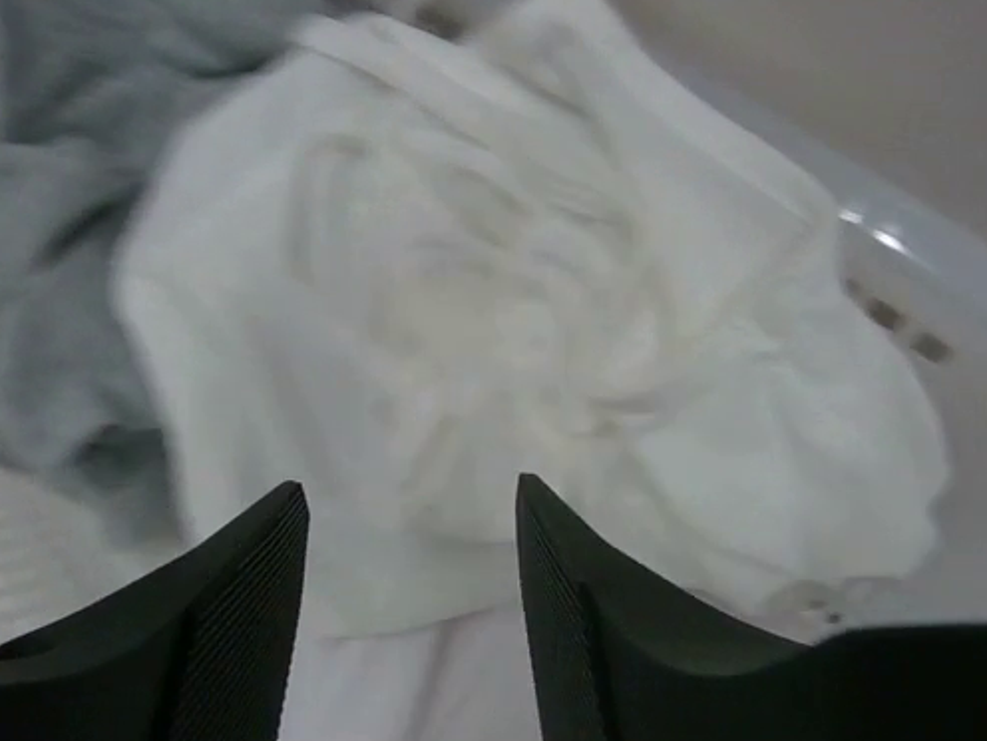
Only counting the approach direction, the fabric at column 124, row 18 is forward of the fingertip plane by 16.2 cm.
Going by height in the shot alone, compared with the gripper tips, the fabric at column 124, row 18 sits higher.
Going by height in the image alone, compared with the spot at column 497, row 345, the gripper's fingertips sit lower.
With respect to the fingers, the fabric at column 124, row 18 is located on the left.
